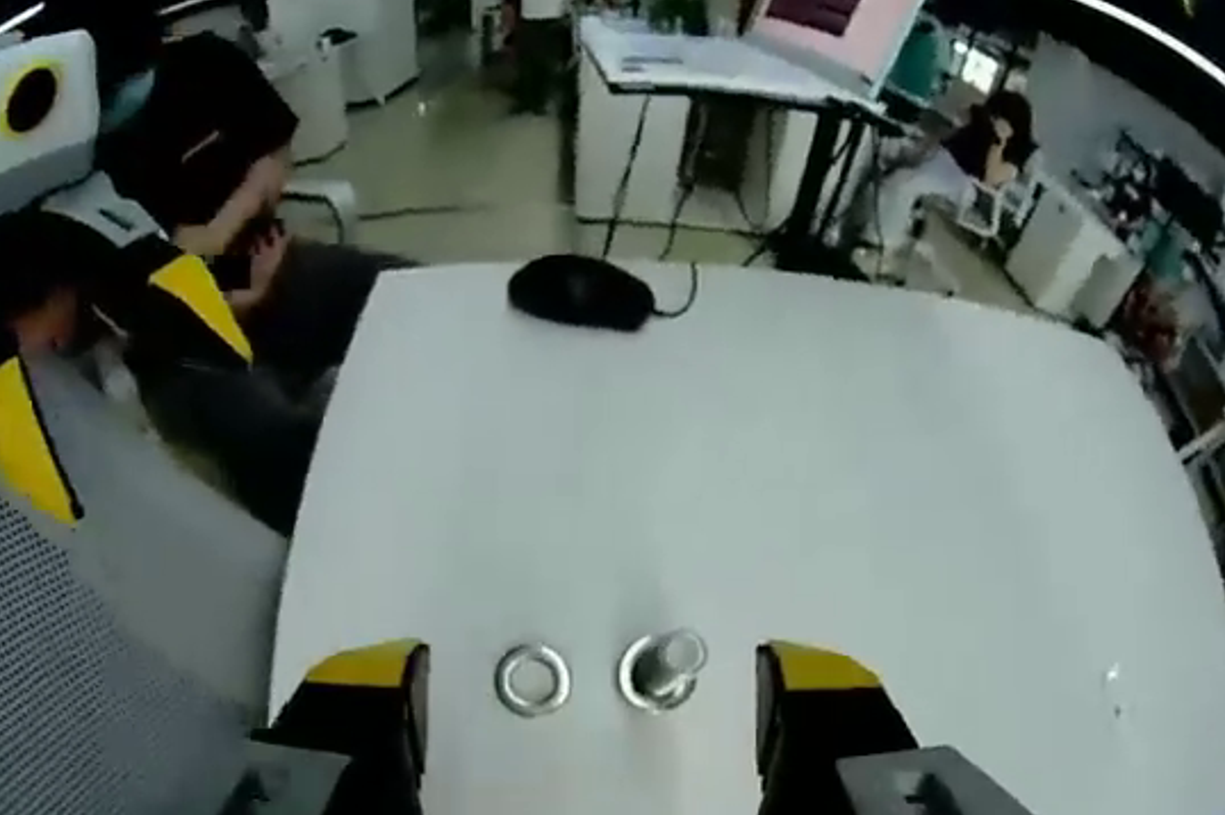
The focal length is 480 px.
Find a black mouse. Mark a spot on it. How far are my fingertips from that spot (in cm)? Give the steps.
Where the fingertips would meet: pixel (614, 631), depth ≈ 12.8 cm
Black mouse: pixel (574, 290), depth ≈ 34.4 cm
Ahead = object depth - fingertip depth = 34.4 - 12.8 = 21.6 cm
Right of the fingertips ≈ -1.1 cm
Down from the fingertips ≈ -16.2 cm
Total distance = sqrt(ahead^2 + right^2 + down^2) = sqrt(21.6^2 + (-1.1)^2 + (-16.2)^2) = 27.0 cm
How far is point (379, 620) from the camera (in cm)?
22.3
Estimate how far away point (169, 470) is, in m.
0.18
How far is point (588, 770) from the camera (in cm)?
18.2
